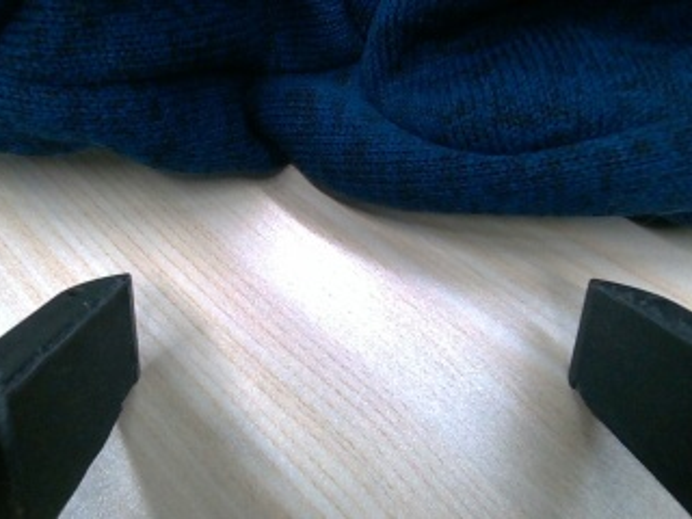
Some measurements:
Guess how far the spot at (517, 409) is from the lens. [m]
Somewhere near 0.100 metres.
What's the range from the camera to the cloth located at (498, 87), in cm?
9.6 centimetres or so.
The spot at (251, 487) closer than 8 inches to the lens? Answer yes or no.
Yes.
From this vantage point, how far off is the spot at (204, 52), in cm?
Roughly 9.8 centimetres.
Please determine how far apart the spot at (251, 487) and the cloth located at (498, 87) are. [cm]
About 9.2 centimetres apart.
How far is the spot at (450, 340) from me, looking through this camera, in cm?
Maybe 10.6 centimetres.
